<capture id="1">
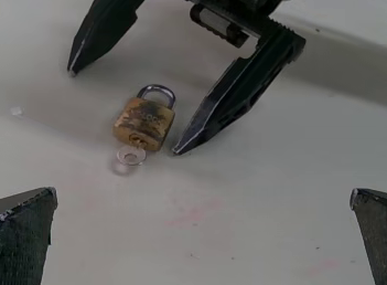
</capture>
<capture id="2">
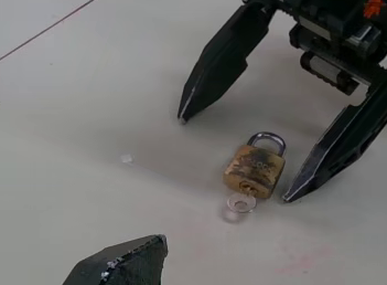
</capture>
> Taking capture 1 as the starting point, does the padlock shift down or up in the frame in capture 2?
down
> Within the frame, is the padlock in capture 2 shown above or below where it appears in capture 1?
below
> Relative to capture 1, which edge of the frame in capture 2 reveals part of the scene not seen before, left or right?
left
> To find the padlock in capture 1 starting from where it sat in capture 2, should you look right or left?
left
